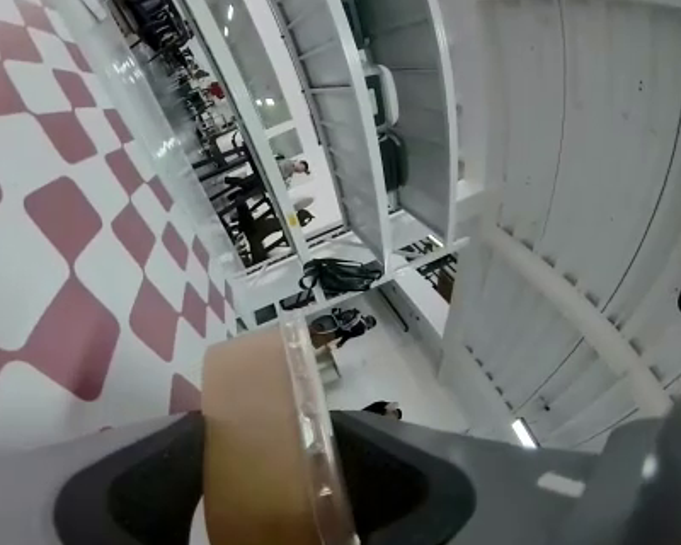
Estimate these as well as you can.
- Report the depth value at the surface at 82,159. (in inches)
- I'd say 7.3 inches.
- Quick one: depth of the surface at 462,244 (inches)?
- Around 72.3 inches.
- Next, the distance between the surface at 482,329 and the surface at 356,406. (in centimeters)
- roughly 281.2 centimeters
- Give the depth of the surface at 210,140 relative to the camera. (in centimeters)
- It's roughly 565.1 centimeters from the lens.
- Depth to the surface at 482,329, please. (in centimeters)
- Depth: 369.4 centimeters.
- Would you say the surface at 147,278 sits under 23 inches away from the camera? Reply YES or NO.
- YES.
